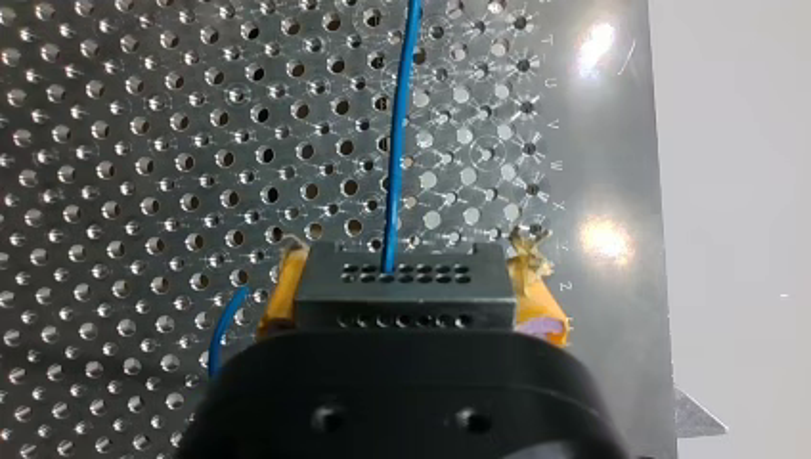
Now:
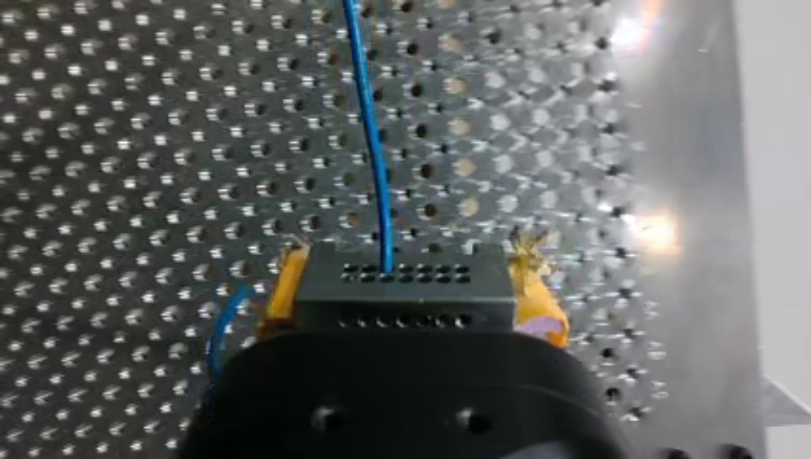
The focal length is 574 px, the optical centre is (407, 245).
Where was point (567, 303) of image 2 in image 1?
hidden
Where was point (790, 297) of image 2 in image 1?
[703, 312]
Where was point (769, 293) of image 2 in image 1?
[683, 308]
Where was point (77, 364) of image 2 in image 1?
out of view
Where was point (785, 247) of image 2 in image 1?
[697, 264]
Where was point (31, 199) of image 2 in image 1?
out of view
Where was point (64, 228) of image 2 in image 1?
out of view
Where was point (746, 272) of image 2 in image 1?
[660, 288]
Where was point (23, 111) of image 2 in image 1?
out of view
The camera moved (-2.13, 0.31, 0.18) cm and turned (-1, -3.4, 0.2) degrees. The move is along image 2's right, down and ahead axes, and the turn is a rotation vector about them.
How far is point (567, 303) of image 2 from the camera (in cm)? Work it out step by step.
In image 1: hidden, so can't triangulate
Depth by eye ≈ 29.9 cm
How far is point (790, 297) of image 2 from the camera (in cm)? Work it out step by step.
In image 1: (703, 312)
Lens distortion: small
With the camera's turn undone = (703, 312) rotated by (1, 3.4, -0.2) degrees = (747, 303)
Disparity in x = 747 − 790 = -43 px
Pixels from centre = 747 − 407 = 340 px
Depth = (focal length × move right − pixels from centre × move ahead) / disparity = (574 × (-2.13) − 340 × 0.18) / (-43) = (-1222.62 − 61.2) / (-43) = -1283.82 / (-43) = 29.9 cm
